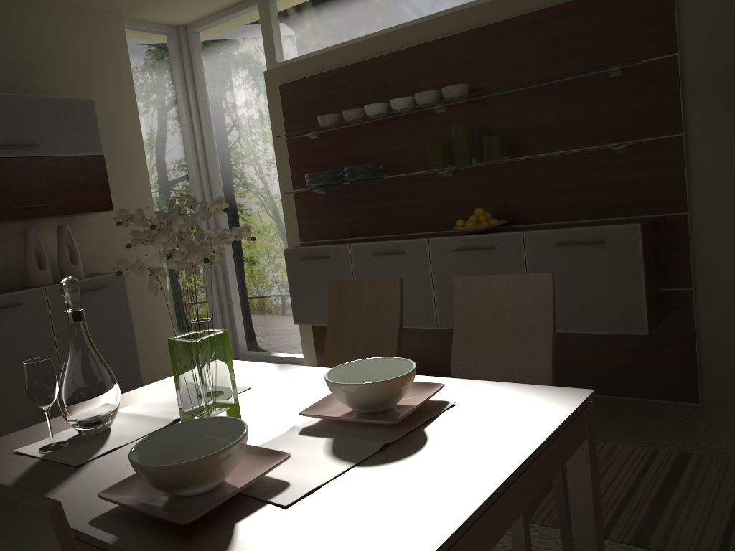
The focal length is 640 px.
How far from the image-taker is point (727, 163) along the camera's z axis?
10.5 ft

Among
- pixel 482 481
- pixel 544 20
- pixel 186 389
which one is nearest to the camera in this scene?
pixel 482 481

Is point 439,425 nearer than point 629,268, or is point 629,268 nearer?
point 439,425

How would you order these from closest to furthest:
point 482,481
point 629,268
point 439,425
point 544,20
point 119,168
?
1. point 482,481
2. point 439,425
3. point 629,268
4. point 544,20
5. point 119,168

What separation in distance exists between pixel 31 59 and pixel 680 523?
186 inches

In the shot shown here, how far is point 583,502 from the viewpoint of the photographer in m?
1.58

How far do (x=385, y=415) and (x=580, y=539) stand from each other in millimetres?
591

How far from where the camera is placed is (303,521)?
110 cm

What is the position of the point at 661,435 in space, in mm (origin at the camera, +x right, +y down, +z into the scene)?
(1444, 785, 3127)

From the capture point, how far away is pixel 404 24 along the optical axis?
14.0 ft

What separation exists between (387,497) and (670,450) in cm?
229

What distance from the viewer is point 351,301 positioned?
2522mm

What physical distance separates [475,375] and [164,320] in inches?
145

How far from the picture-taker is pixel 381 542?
101 centimetres

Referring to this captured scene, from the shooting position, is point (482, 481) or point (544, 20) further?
point (544, 20)

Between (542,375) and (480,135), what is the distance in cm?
225

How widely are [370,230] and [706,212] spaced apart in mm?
2151

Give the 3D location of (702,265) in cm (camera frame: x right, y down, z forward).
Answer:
(177, -5, 336)

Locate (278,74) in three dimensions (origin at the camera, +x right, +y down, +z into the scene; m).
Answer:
(-0.68, -1.54, 4.87)

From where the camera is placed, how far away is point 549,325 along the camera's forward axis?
6.71 feet

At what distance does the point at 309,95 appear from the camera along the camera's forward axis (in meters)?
4.68

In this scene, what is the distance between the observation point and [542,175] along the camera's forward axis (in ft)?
12.3

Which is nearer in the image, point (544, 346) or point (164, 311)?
point (544, 346)
